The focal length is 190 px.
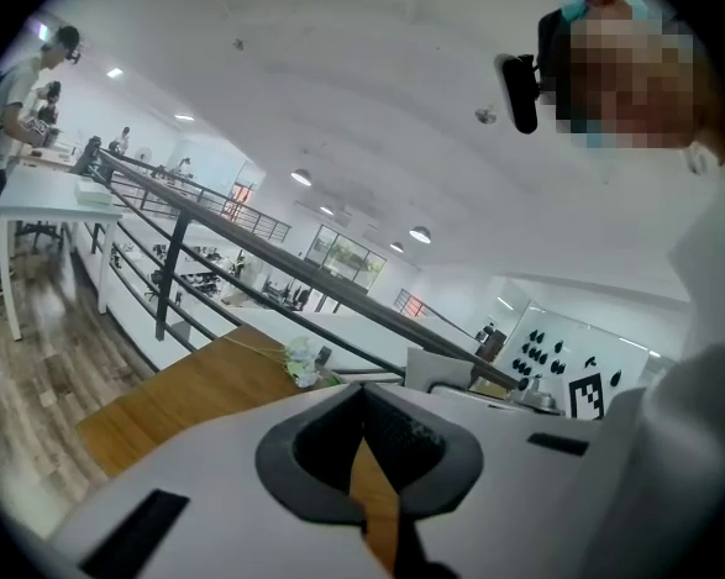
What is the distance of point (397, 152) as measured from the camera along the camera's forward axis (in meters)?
3.238

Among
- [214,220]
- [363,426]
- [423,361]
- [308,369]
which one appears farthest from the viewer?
[214,220]

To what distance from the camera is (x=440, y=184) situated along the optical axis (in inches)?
134.84

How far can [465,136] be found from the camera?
215.0 centimetres

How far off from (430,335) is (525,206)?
3.464 meters

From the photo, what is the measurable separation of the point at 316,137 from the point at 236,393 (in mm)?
5117

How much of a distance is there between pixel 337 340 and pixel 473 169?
11.674 ft

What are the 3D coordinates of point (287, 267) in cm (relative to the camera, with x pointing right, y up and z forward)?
(-30.6, 9.2, 72.7)

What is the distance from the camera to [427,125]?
2.311m

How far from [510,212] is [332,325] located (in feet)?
12.111

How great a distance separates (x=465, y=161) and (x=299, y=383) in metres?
3.746

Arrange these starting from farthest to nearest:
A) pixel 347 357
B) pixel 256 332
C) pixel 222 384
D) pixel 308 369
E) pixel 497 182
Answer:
pixel 497 182
pixel 347 357
pixel 256 332
pixel 308 369
pixel 222 384

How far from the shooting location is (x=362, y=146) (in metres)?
3.482

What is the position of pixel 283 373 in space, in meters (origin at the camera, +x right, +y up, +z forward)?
(-0.237, -0.252, 0.506)

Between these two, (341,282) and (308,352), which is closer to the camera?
(308,352)

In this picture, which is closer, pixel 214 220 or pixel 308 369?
pixel 308 369

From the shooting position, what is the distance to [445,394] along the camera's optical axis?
160 millimetres

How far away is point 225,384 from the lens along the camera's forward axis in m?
0.357

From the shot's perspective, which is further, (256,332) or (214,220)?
(214,220)

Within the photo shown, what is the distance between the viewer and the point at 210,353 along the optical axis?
0.406 meters

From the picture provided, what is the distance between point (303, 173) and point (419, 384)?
5.130m

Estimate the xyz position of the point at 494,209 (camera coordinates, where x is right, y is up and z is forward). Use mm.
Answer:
(2583, 1587, 3077)

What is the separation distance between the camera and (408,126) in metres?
2.515
